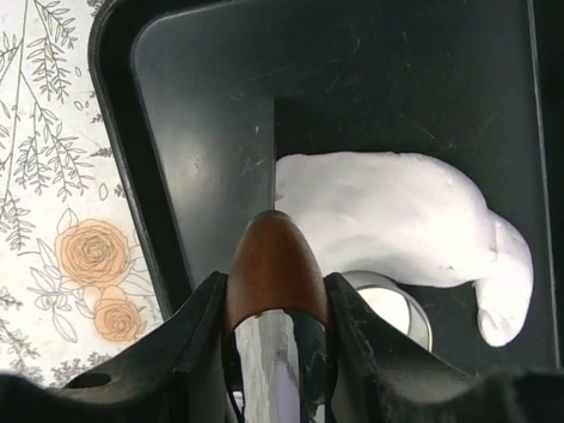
camera to the surface at (x=263, y=347) distance pls
Answer: Approx. 10 centimetres
At what distance from the camera does the surface at (x=307, y=109) appear?
Answer: Approx. 28 centimetres
Please report the distance between the lens and the surface at (x=54, y=356).
Answer: Approx. 30 centimetres
i need the depth for the surface at (x=484, y=75)
Answer: Approx. 28 centimetres
